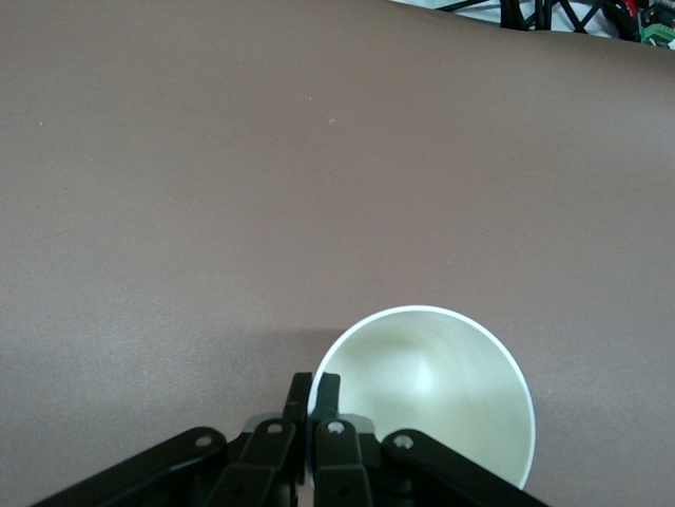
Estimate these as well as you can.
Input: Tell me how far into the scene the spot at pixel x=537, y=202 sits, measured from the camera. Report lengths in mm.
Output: 265 mm
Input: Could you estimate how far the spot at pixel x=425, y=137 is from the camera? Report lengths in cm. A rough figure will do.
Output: 27 cm
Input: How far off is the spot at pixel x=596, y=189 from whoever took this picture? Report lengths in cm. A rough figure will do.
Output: 27 cm
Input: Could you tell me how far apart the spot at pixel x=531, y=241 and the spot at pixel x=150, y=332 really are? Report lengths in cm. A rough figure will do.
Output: 23 cm
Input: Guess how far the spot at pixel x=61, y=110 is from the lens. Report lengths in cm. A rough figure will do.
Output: 25 cm
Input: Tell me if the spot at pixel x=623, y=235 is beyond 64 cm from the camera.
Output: nope
